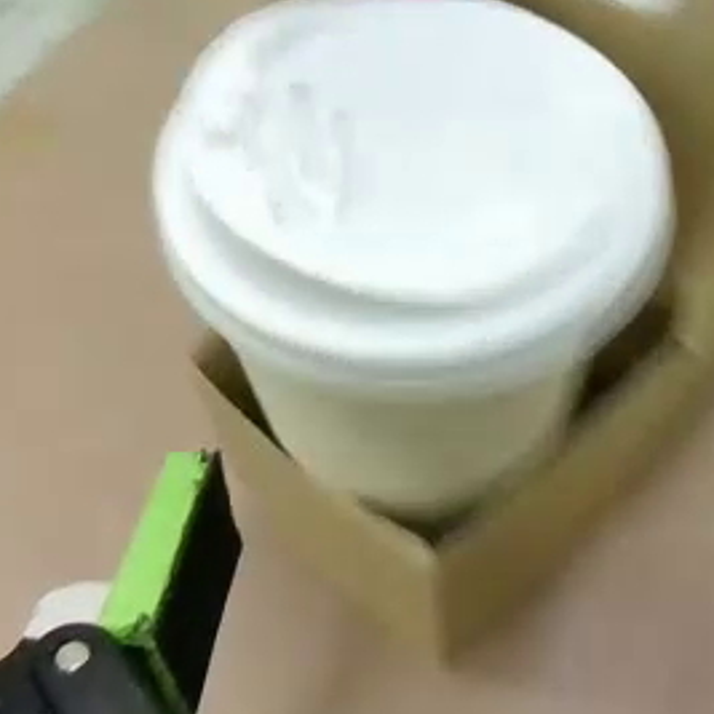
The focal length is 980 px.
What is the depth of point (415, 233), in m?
0.147
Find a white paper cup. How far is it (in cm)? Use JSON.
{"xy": [410, 183], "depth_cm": 15.4}
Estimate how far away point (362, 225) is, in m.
0.148
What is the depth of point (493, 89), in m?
0.167
